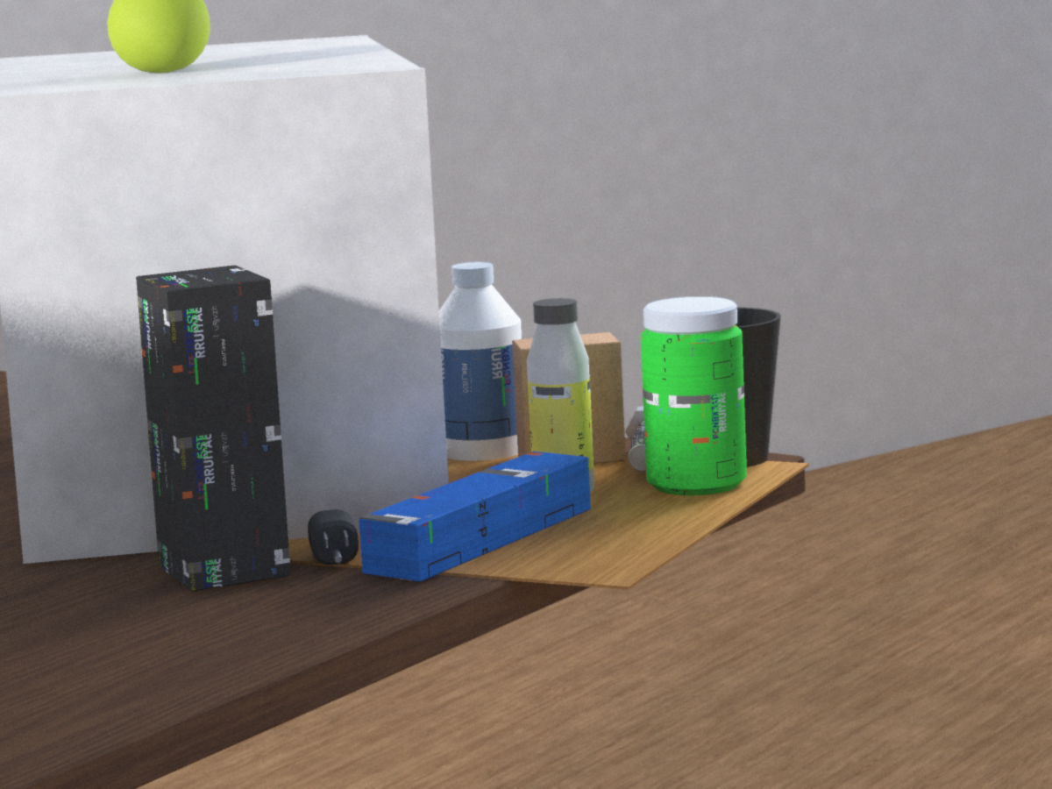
### Depth of the box at pixel (473,515) from the viewer?
1.75m.

### From this vantage point, how far off is the bottle at pixel (559,383)?
Approximately 1.88m.

### whether the spot at pixel (189,460) is farther from the viewer than the spot at pixel (444,278)
no

